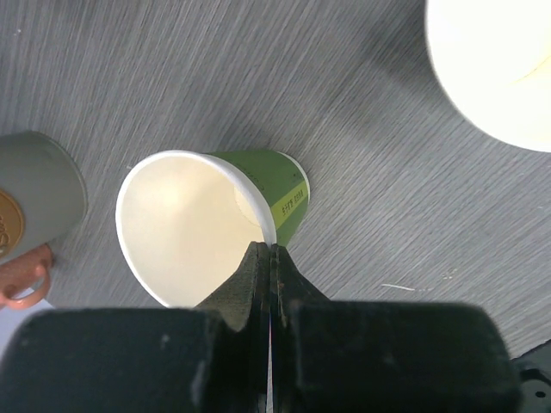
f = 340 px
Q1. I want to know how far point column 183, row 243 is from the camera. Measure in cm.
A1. About 19.3 centimeters.

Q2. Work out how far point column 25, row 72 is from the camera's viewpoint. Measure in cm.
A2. Somewhere near 29.3 centimeters.

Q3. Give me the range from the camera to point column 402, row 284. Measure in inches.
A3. Roughly 10.2 inches.

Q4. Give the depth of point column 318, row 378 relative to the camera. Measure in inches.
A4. About 1.2 inches.

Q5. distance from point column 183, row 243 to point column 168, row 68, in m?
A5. About 0.141 meters apart.

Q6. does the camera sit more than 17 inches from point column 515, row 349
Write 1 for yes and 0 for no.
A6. 0

